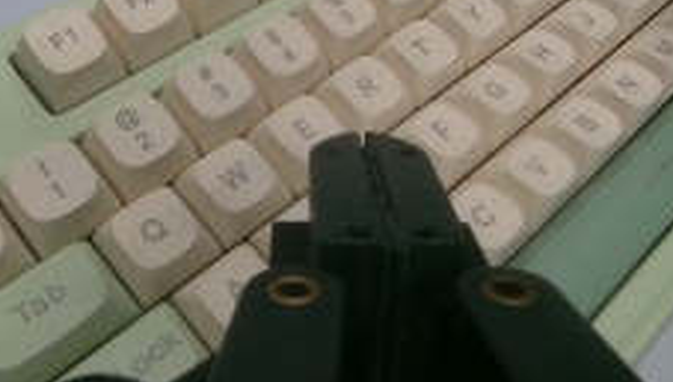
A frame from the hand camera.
Distance of the spot at (203, 324) relative to the spot at (452, 267), in inches? Roughly is fine.

Approximately 2 in.

Is the spot at (321, 75) more in the foreground than the spot at (117, 339)?

nope

Is the spot at (452, 267) out past 4 in from the camera?

nope

